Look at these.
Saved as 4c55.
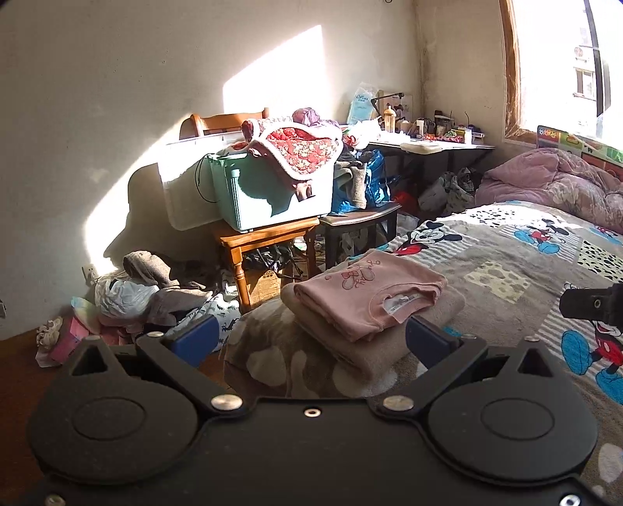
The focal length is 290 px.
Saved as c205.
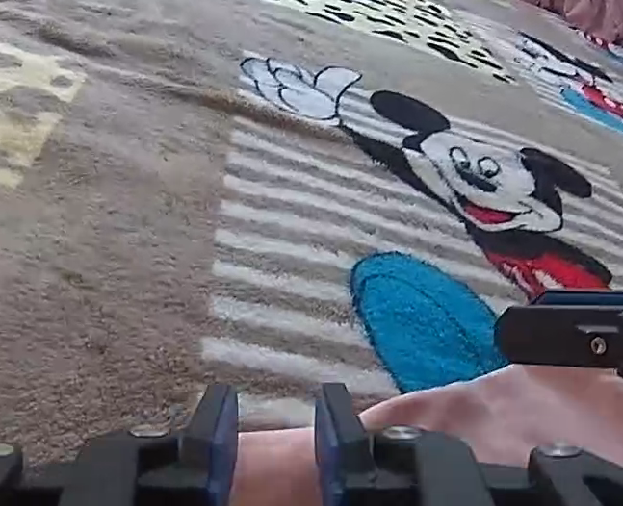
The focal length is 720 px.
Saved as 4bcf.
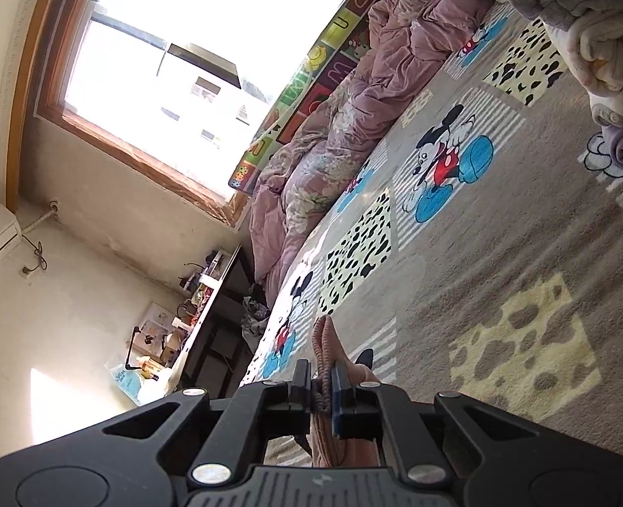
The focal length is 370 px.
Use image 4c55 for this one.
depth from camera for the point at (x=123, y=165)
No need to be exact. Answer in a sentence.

It's roughly 103 centimeters from the lens.

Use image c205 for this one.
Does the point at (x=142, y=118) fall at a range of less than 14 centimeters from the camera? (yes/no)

No

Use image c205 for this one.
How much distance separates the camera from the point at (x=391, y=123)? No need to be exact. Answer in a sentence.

It's 46 centimeters away.

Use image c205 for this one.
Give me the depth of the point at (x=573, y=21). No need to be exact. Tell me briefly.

132 centimeters, roughly.

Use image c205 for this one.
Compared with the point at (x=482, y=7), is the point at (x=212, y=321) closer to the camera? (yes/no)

Yes

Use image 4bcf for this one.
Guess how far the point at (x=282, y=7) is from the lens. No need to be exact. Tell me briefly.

142 centimeters.

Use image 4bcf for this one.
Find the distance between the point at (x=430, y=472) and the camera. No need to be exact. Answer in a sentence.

I'd estimate 5 centimeters.

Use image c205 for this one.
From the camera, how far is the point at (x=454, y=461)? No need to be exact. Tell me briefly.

Close to 9 centimeters.

